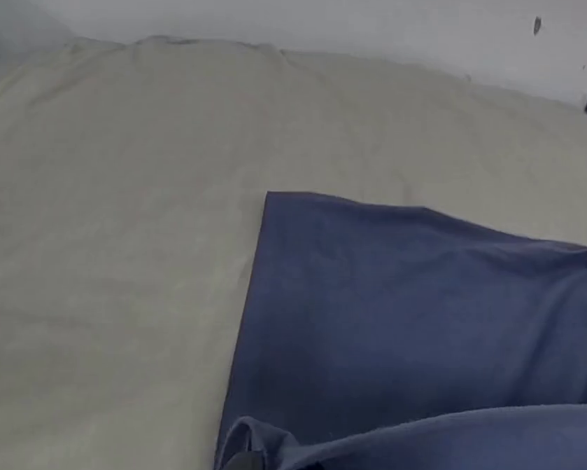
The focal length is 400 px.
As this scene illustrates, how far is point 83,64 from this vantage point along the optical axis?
28.28 inches

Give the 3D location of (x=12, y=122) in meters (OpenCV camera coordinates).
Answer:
(-0.427, -0.185, 0.502)

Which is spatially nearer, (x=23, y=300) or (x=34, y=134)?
(x=23, y=300)

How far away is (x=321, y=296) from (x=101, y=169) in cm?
28.4

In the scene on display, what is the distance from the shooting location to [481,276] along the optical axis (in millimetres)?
318

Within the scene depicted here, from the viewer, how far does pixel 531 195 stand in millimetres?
439

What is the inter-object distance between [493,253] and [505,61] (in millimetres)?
808

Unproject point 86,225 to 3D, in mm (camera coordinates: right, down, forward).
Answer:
(-188, -12, 332)

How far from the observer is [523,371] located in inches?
9.81

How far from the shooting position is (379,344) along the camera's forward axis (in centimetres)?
25.9

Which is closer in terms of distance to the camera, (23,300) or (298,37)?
(23,300)

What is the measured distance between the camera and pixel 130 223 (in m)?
0.337

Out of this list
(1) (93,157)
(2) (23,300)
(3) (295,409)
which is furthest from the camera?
(1) (93,157)

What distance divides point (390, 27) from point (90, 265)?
890 millimetres

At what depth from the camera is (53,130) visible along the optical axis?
0.476 m

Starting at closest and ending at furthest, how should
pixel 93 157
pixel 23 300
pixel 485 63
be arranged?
1. pixel 23 300
2. pixel 93 157
3. pixel 485 63

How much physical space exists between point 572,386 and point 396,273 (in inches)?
6.66

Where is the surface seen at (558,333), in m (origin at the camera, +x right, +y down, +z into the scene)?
(0.221, 0.076, 0.277)

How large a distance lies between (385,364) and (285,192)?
194 mm

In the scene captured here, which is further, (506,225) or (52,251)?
(506,225)

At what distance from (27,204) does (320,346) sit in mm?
324

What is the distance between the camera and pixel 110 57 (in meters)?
0.760

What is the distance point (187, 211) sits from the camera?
353 mm
